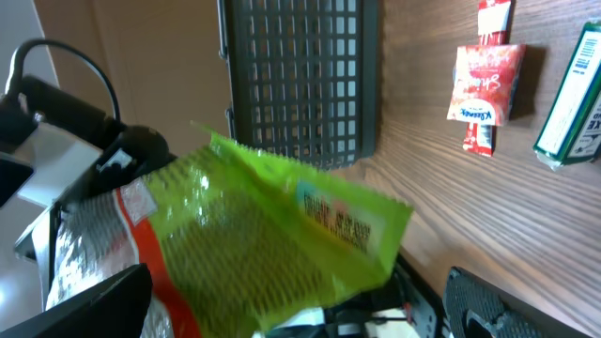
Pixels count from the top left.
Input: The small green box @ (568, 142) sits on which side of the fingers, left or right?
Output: Right.
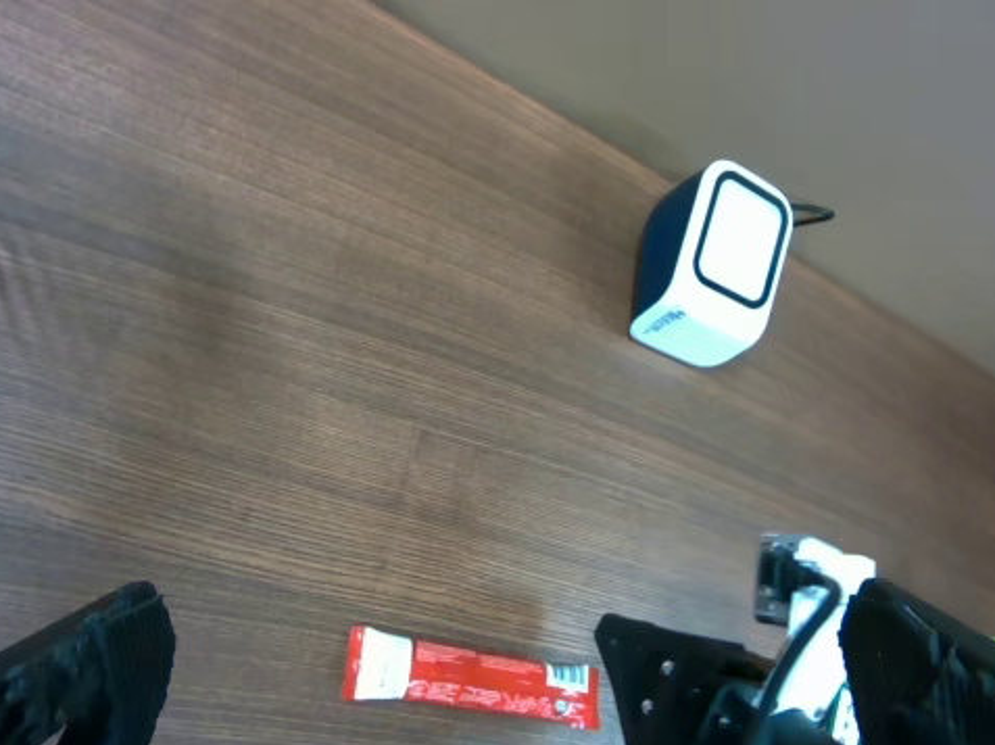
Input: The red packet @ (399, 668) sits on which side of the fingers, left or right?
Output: Left.
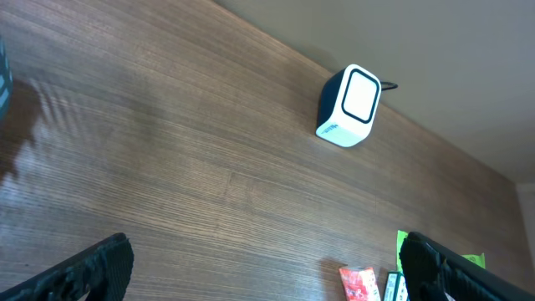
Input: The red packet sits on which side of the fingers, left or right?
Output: Right.
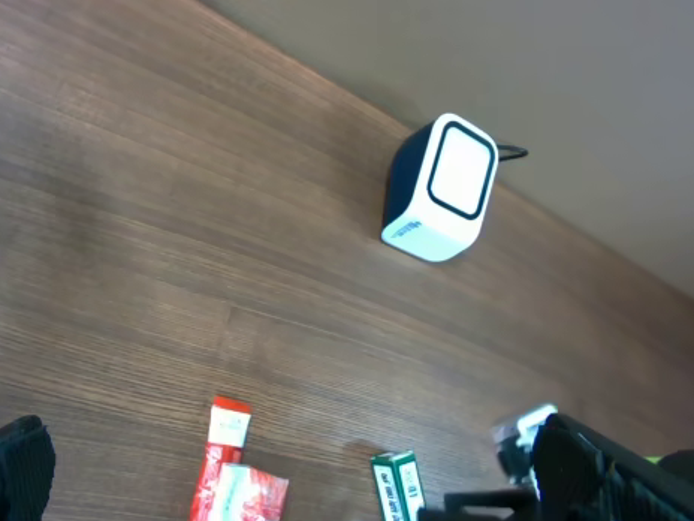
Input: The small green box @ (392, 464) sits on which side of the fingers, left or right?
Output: Right.
